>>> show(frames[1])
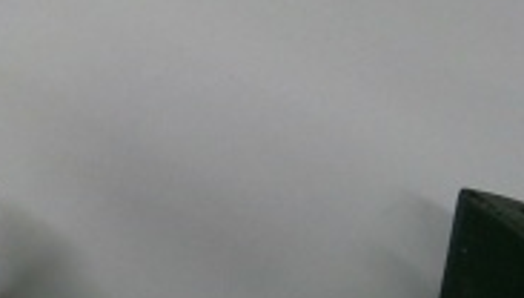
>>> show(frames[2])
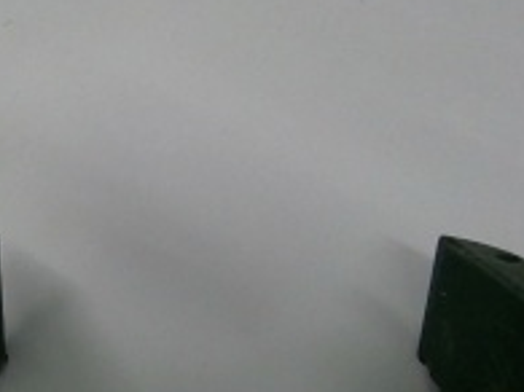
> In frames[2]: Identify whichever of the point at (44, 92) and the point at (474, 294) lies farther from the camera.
The point at (44, 92).
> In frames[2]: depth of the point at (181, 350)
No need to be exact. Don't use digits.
One hundred eighteen millimetres.
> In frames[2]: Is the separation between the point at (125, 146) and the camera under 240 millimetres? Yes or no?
Yes.
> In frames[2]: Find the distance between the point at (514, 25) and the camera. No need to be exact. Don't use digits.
One hundred sixty-two millimetres.
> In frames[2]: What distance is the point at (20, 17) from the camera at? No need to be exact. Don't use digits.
One hundred forty-five millimetres.
